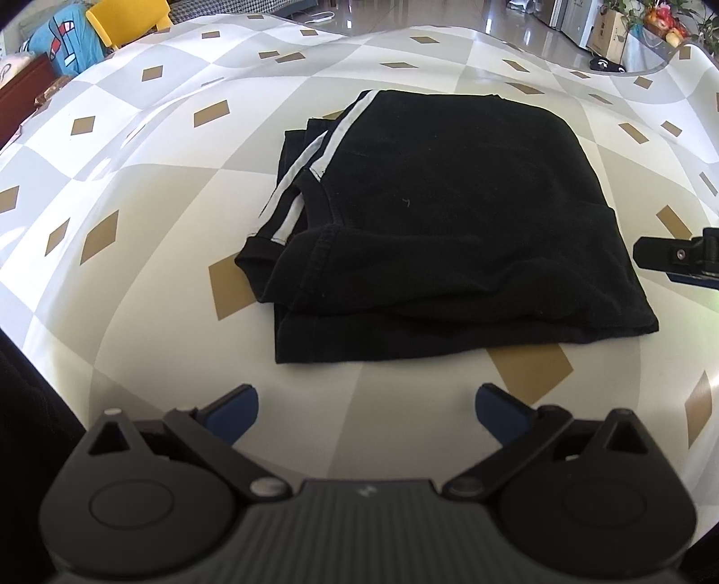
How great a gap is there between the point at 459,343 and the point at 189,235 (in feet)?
0.65

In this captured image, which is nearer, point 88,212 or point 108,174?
point 88,212

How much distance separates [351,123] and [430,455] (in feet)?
0.75

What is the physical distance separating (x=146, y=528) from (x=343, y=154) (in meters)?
0.23

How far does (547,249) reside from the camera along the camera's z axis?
0.18 meters

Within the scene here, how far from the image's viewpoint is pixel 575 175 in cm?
20.8

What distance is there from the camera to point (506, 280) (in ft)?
0.53

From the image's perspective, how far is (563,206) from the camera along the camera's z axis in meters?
0.20

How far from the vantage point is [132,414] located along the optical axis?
0.16 meters

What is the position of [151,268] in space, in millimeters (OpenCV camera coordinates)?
(-154, -29, 202)

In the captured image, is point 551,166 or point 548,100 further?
point 548,100

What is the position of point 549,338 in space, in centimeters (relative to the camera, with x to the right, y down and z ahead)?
(10.1, 1.6, 16.6)

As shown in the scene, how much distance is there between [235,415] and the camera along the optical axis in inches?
4.62

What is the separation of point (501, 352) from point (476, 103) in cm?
20.4

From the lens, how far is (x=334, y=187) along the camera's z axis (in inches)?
8.07

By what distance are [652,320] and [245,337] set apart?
262 mm

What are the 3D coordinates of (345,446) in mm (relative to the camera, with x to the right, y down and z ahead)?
(-11, 67, 154)

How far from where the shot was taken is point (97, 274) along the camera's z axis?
203 millimetres

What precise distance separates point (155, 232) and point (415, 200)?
0.20 meters

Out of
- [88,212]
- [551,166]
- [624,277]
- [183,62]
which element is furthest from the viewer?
[183,62]

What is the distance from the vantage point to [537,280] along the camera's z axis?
160 mm

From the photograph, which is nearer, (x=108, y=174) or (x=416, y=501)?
(x=416, y=501)

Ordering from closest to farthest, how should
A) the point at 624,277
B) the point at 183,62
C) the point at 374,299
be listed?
the point at 374,299, the point at 624,277, the point at 183,62
